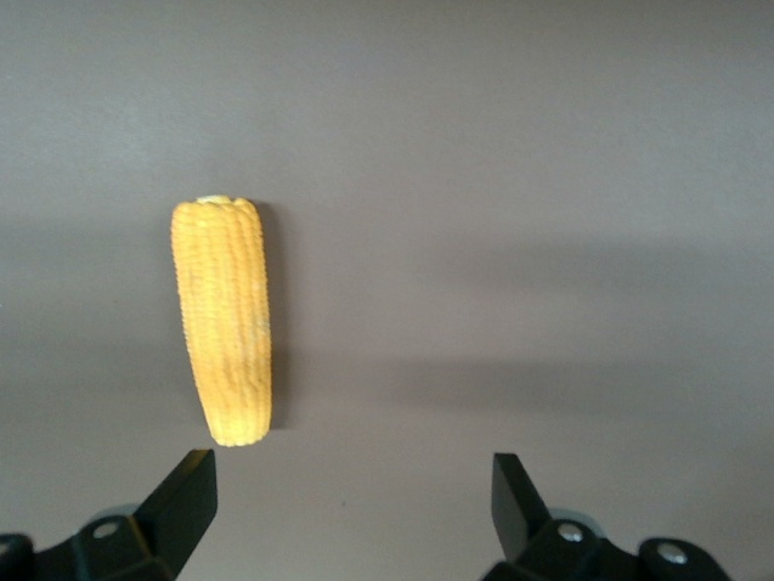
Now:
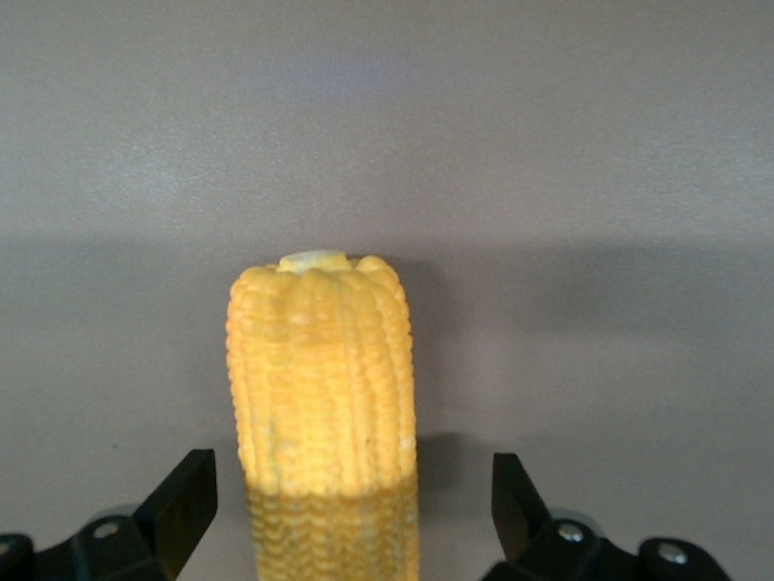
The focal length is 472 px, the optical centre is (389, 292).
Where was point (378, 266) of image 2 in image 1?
[243, 202]
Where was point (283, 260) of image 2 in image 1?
[198, 198]
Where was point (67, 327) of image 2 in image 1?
[88, 235]
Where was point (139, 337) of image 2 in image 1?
[128, 241]
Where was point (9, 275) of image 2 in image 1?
[56, 206]
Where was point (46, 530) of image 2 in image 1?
[78, 349]
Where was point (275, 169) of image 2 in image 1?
[199, 152]
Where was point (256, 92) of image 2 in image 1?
[188, 112]
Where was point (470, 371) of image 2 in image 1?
[303, 261]
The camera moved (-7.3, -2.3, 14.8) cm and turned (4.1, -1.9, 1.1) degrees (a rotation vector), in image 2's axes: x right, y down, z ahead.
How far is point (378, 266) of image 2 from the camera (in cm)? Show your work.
Same point in image 1: (243, 202)
Lens distortion: small
Without the rotation = (243, 202) rotated by (-4.1, 1.9, -1.1) degrees = (260, 240)
Parallax in x = 260 - 378 = -118 px
Pixels from centre = 260 - 389 = -129 px
Depth = (focal length * move right - pixels from centre * move ahead) / parallax = (472 * (-7.3) - (-129) * 14.8) / (-118) = (-3445.6 - (-1909.2)) / (-118) = -1536.4 / (-118) = 13.0 cm
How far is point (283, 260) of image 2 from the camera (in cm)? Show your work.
Same point in image 1: (198, 198)
Lens distortion: small
Without the rotation = (198, 198) rotated by (-4.1, 1.9, -1.1) degrees = (217, 237)
Parallax in x = 217 - 283 = -66 px
Pixels from centre = 217 - 389 = -172 px
Depth = (focal length * move right - pixels from centre * move ahead) / parallax = (472 * (-7.3) - (-172) * 14.8) / (-66) = (-3445.6 - (-2545.6)) / (-66) = -900 / (-66) = 13.6 cm
